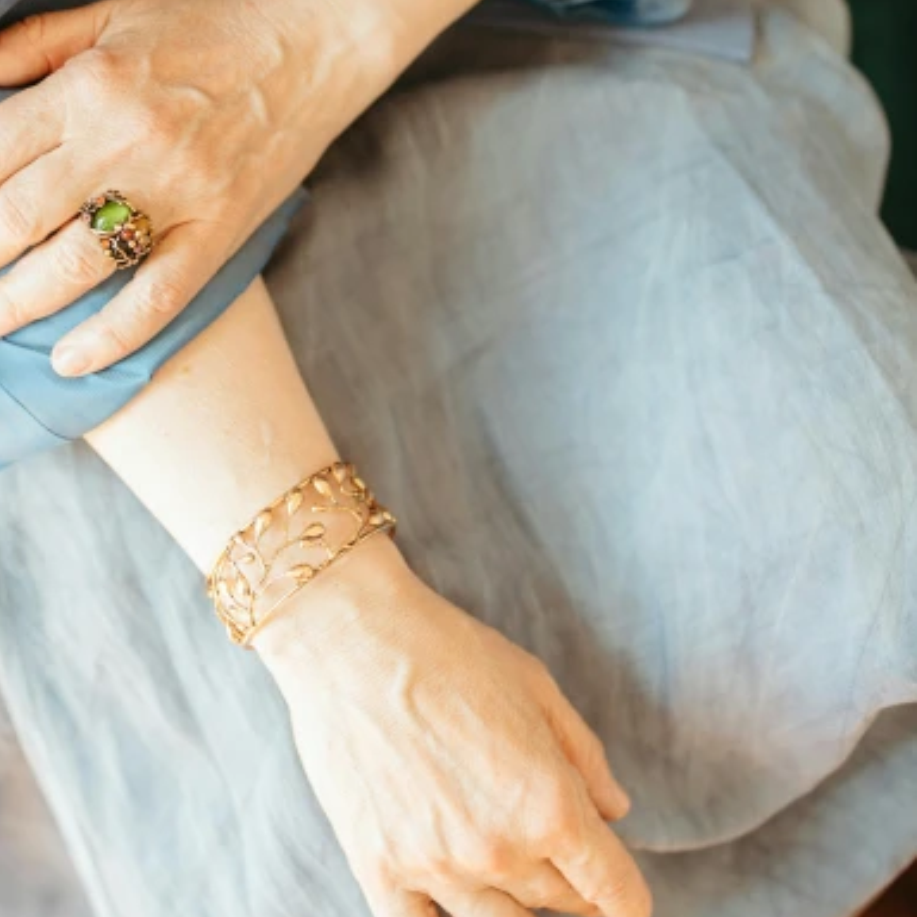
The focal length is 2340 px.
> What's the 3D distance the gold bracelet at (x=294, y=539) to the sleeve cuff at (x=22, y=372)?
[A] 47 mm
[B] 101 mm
[B]
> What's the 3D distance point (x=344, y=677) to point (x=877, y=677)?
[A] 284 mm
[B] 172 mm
[B]
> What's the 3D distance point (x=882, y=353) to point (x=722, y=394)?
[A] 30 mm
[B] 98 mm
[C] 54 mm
[C]
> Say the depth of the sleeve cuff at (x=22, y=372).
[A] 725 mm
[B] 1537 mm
[A]
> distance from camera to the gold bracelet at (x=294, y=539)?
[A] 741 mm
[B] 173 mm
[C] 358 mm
[A]
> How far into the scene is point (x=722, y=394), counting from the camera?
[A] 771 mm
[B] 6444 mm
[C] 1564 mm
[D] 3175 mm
[A]
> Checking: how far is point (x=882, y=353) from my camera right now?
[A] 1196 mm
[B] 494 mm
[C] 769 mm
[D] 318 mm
[C]
